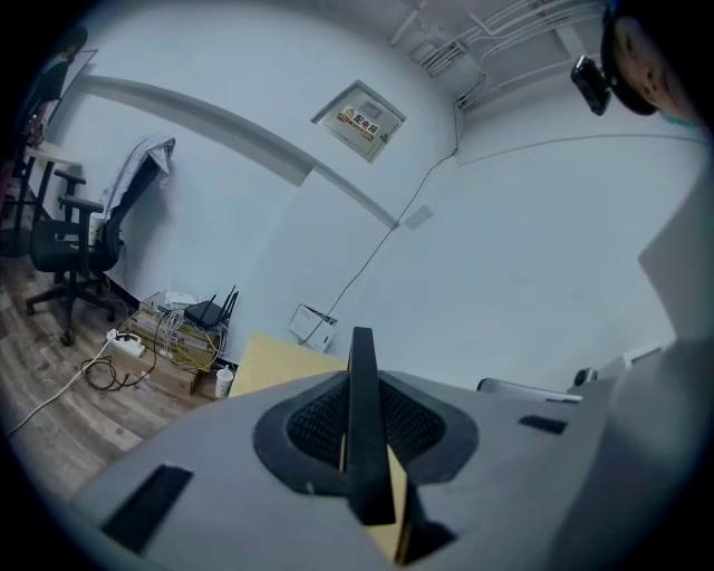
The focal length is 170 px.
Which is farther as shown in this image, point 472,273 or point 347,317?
point 347,317

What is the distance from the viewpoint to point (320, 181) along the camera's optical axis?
87.7 cm

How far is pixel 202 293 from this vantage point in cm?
82.4

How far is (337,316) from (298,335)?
0.929 ft

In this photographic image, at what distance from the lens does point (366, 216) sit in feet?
3.38

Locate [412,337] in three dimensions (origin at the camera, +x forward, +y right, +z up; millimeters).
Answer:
(725, 240, -236)

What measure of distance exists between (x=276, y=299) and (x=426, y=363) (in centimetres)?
86.8

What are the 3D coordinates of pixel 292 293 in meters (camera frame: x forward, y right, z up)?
(0.978, -0.402, -0.051)

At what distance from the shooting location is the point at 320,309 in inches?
41.89

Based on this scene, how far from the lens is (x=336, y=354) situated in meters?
1.10

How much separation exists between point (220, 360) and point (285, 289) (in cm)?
64.4

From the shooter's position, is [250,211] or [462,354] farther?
[250,211]

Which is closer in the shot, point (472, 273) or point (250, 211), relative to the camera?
point (472, 273)

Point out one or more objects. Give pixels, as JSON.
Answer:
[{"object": "dark rail", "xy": [359, 416]}]

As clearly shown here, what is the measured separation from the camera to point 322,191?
89.8 cm

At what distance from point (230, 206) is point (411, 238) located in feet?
3.75

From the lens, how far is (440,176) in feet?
3.30

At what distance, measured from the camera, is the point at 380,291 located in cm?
106.3
